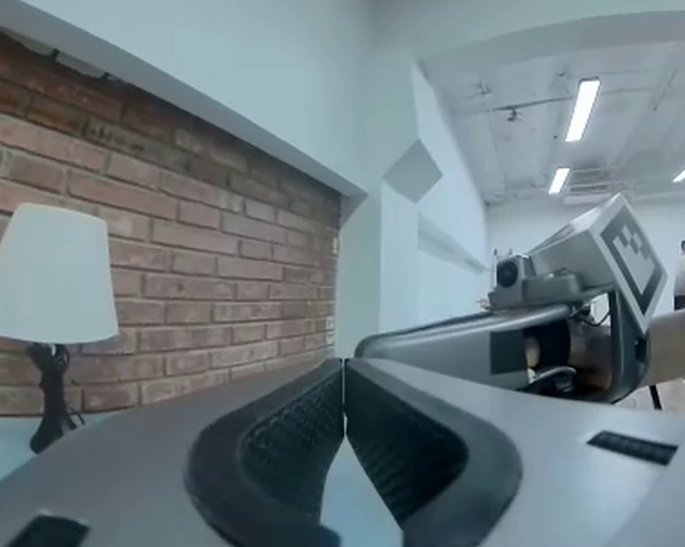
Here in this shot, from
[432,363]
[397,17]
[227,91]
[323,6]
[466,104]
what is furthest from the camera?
[466,104]

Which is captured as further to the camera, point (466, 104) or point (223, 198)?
point (466, 104)

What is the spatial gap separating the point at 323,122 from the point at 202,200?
0.464m

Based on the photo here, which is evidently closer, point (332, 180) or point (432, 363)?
point (432, 363)

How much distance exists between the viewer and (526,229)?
169.28 inches

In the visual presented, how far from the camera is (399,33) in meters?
1.082

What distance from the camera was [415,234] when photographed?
1326 mm

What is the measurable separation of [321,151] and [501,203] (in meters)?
4.868

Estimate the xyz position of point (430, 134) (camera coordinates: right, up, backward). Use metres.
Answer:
(0.402, 0.619, -1.097)

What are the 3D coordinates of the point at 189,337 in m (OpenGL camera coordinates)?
(-0.361, -0.161, -0.608)

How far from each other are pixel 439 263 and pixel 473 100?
1.842 m

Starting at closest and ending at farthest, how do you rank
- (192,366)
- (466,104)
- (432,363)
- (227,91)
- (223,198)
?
(432,363)
(227,91)
(192,366)
(223,198)
(466,104)

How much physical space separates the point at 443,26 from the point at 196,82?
4.123 ft

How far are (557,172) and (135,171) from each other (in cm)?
516.3

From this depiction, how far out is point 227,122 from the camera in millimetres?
566

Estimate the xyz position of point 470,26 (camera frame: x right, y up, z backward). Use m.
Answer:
(0.610, 1.136, -0.889)

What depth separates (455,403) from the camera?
0.076 m

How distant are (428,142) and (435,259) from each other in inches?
65.72

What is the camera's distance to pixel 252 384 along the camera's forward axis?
0.090 m

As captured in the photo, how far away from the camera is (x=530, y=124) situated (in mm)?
2691

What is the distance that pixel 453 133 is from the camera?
9.482 ft

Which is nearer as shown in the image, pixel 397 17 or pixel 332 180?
pixel 332 180

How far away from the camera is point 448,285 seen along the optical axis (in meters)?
2.953
